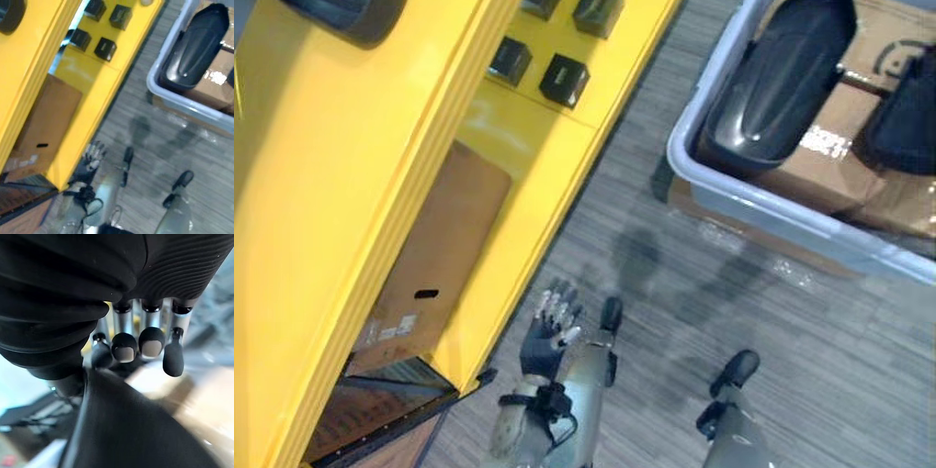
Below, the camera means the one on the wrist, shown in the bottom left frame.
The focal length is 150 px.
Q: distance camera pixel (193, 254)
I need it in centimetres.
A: About 6.7 centimetres
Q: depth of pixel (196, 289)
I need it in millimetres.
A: About 90 millimetres
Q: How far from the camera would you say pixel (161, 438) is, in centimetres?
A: About 8.7 centimetres
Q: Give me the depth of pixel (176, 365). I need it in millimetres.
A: About 120 millimetres
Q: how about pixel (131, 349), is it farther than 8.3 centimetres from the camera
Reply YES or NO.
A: YES
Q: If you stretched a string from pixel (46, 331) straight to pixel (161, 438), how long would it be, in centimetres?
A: About 8.8 centimetres
